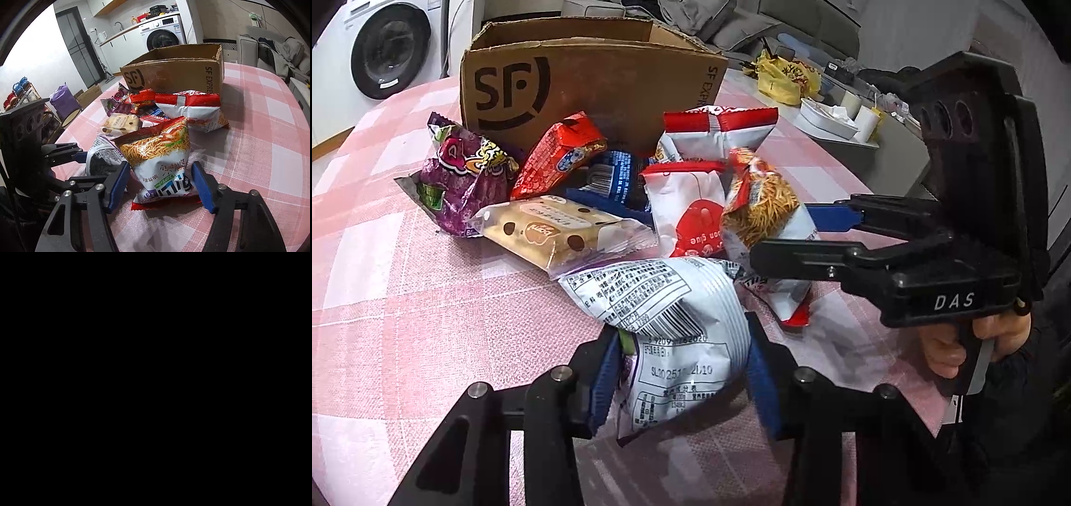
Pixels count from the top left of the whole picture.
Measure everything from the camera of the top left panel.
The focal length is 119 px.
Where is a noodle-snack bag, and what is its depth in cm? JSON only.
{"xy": [160, 155], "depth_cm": 10.7}
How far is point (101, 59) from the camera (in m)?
2.541
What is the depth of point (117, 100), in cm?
27.0
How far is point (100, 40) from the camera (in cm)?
215.9
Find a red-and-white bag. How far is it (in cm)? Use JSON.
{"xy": [192, 110], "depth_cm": 14.2}
